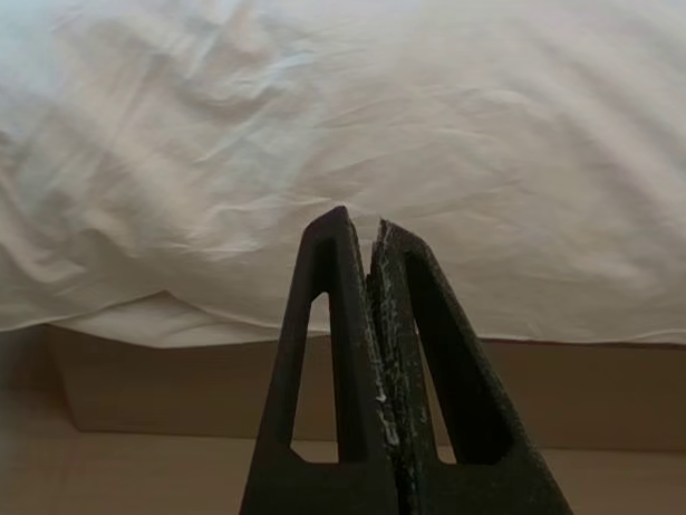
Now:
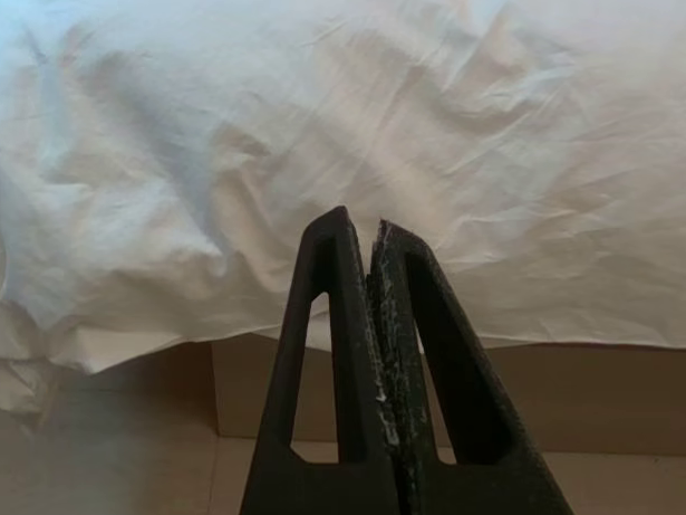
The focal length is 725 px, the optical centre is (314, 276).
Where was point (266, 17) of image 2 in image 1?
[9, 6]
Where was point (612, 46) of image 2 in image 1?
[356, 33]
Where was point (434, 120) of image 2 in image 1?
[182, 108]
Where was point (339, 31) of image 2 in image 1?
[81, 20]
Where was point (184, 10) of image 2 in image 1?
out of view
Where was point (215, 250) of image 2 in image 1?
out of view
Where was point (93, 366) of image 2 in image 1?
out of view
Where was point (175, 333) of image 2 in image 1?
out of view
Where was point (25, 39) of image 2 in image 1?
out of view
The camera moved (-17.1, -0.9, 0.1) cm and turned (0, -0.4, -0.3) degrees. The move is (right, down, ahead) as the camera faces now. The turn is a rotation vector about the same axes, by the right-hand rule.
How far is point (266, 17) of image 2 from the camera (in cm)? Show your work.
Match in image 1: (9, 6)
Lens distortion: small
Without the rotation = (9, 6) rotated by (0, 0.4, 0.3) degrees = (16, 5)
Shift in x = 16 - 266 = -250 px
Pixels from centre = 16 - 314 = -298 px
Depth = (focal length * move right - pixels from centre * move ahead) / shift = (725 * (-17.1) - (-298) * 0.1) / (-250) = (-12397.5 - (-29.8)) / (-250) = -12367.7 / (-250) = 49.5 cm
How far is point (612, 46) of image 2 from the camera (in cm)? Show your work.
Match in image 1: (356, 33)
Lens distortion: small
Without the rotation = (356, 33) rotated by (0, 0.4, 0.3) degrees = (362, 33)
Shift in x = 362 - 612 = -250 px
Pixels from centre = 362 - 314 = 48 px
Depth = (focal length * move right - pixels from centre * move ahead) / shift = (725 * (-17.1) - 48 * 0.1) / (-250) = (-12397.5 - 4.8) / (-250) = -12402.3 / (-250) = 49.6 cm
